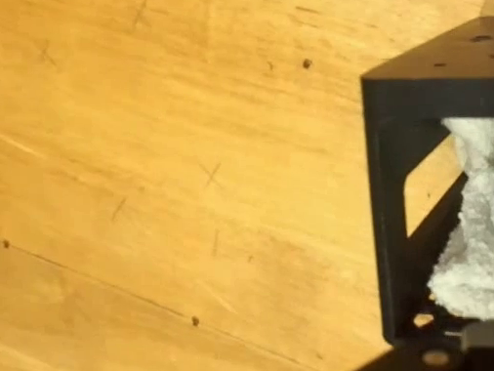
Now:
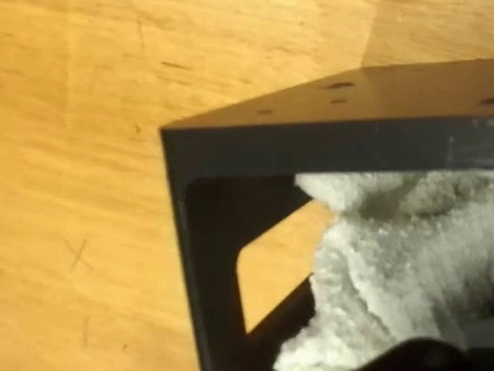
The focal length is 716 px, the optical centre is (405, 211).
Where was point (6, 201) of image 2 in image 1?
[149, 126]
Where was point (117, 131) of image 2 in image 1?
[252, 67]
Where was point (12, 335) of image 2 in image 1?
[149, 244]
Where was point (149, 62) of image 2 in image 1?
[284, 6]
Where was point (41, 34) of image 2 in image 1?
out of view
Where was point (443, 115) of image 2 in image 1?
out of view
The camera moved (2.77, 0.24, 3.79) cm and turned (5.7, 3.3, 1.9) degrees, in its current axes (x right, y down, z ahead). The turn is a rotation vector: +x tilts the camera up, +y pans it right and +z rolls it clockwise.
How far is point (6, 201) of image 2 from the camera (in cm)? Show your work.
Same point in image 1: (149, 126)
Lens distortion: small
With the camera's turn undone = (149, 126) rotated by (-5.7, -3.3, -1.9) degrees = (102, 206)
Parallax in x = 102 - 6 = 96 px
Pixels from centre = 102 - 405 = -303 px
Depth = (focal length × move right - pixels from centre × move ahead) / parallax = (716 × 2.77 - (-303) × 3.79) / 96 = (1983.32 - (-1148.37)) / 96 = 3131.69 / 96 = 32.6 cm
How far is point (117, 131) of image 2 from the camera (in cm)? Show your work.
Same point in image 1: (252, 67)
Lens distortion: small
With the camera's turn undone = (252, 67) rotated by (-5.7, -3.3, -1.9) degrees = (207, 144)
Parallax in x = 207 - 117 = 90 px
Pixels from centre = 207 - 405 = -198 px
Depth = (focal length × move right - pixels from centre × move ahead) / parallax = (716 × 2.77 - (-198) × 3.79) / 90 = (1983.32 - (-750.42)) / 90 = 2733.74 / 90 = 30.4 cm
